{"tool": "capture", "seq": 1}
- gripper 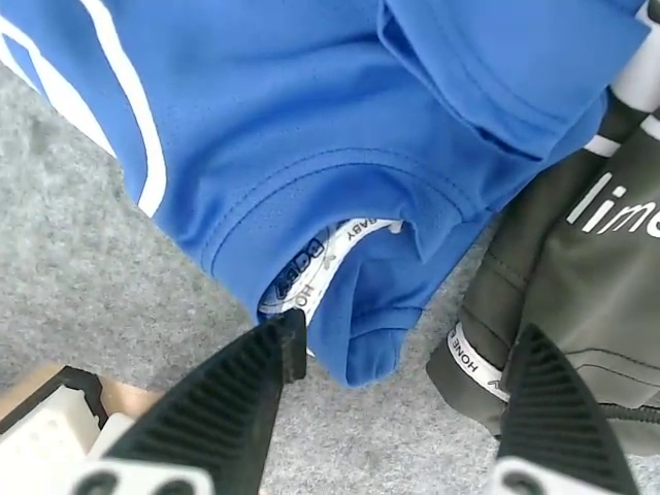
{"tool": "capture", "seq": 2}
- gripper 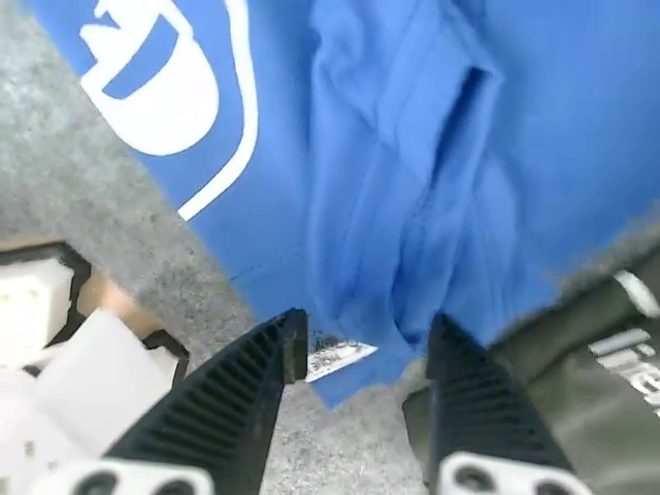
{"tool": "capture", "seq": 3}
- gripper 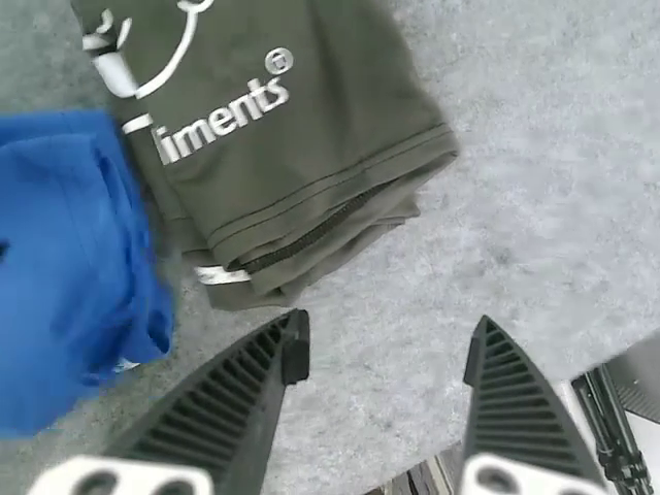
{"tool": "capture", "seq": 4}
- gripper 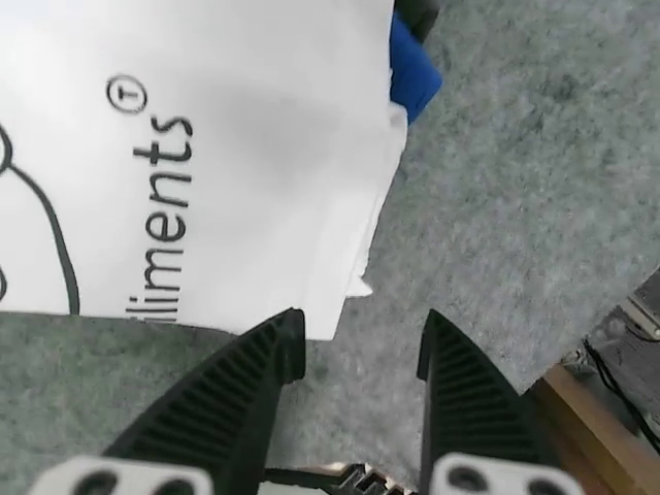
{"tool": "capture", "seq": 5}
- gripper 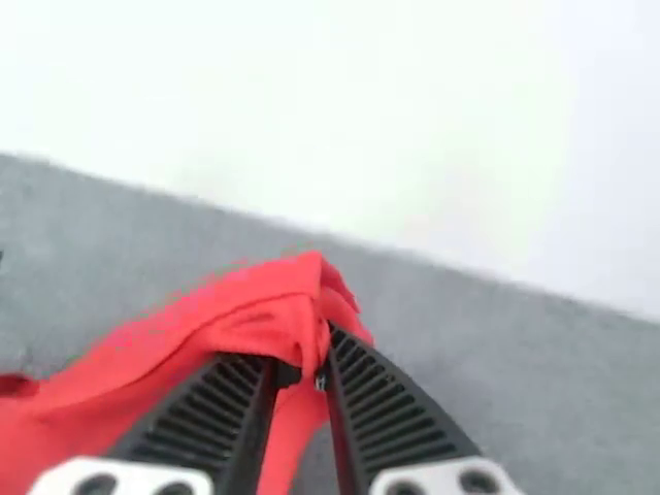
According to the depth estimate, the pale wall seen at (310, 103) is 47.4 cm from the camera.
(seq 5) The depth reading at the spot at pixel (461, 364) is 44.8 cm.
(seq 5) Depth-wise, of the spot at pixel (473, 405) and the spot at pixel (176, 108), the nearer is the spot at pixel (473, 405).
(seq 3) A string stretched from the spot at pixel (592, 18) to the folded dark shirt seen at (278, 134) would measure 23.6 cm.
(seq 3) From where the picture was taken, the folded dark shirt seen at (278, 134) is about 25.0 cm away.
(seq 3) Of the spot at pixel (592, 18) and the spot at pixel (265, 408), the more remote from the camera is the spot at pixel (592, 18).
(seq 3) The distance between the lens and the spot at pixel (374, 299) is 28.9 cm.
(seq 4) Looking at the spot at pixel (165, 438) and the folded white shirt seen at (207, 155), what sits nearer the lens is the spot at pixel (165, 438).
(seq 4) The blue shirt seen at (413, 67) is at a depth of 15.8 cm.
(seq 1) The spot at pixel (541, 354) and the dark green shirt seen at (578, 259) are 6.2 cm apart.
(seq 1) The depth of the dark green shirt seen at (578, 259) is 15.6 cm.
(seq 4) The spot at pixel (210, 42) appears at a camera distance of 14.1 cm.
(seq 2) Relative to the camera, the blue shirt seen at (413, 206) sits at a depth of 16.2 cm.
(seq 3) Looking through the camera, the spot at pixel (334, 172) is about 25.9 cm away.
